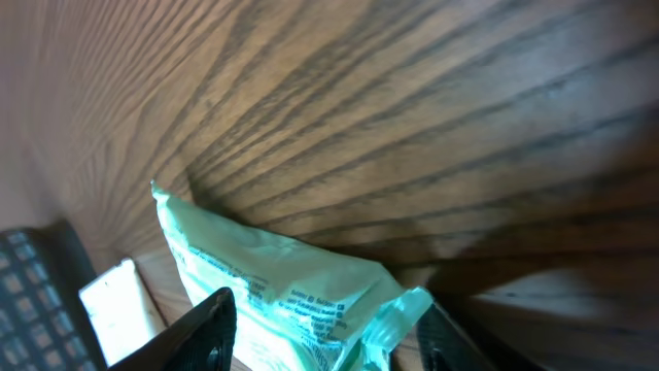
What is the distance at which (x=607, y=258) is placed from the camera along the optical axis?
0.065 m

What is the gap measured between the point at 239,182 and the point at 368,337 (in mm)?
81

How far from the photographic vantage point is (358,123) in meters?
0.092

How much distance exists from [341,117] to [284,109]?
23mm

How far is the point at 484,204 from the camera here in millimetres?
77

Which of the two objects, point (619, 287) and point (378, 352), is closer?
point (619, 287)

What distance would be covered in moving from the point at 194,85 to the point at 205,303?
3.71 inches

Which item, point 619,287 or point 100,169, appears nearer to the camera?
point 619,287

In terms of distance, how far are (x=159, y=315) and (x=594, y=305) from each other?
12.37 inches

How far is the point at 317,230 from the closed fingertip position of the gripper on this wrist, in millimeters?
30

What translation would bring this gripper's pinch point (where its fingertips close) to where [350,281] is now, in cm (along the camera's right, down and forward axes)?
(0.7, -0.6, 0.4)

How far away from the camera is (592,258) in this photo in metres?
0.067

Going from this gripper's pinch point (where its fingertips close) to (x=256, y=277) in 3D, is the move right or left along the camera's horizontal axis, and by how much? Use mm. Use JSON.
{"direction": "left", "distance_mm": 23}

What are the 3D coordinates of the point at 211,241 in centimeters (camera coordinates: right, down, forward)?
(-4.5, 2.3, 13.1)

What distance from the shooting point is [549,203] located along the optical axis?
0.225 ft

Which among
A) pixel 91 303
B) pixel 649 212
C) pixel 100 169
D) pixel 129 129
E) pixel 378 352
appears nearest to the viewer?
pixel 649 212

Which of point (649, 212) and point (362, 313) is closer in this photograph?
point (649, 212)

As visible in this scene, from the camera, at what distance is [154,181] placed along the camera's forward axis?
197 mm

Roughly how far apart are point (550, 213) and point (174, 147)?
0.160 m

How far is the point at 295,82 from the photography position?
10.2cm

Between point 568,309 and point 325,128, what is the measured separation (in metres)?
0.075

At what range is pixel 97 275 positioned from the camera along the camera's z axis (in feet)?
1.414

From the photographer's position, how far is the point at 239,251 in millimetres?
125

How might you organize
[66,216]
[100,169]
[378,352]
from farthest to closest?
1. [66,216]
2. [100,169]
3. [378,352]

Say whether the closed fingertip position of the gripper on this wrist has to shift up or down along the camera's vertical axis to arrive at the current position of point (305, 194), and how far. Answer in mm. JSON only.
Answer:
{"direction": "up", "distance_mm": 31}

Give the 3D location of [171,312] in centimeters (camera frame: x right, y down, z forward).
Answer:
(-12.5, 10.4, 26.8)

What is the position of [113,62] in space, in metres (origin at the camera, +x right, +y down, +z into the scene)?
(-0.117, -0.067, 0.181)
